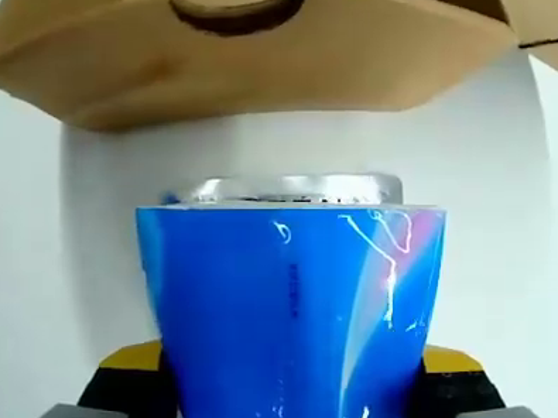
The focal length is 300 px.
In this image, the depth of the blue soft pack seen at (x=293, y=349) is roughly 7.0cm.
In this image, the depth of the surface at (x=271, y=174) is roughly 13.8cm.
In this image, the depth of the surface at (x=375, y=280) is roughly 7.1cm.
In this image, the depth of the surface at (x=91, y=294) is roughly 13.2cm.
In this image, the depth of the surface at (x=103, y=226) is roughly 13.2cm.
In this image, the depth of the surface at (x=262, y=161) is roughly 13.8cm.
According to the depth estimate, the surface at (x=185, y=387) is 7.3cm from the camera.
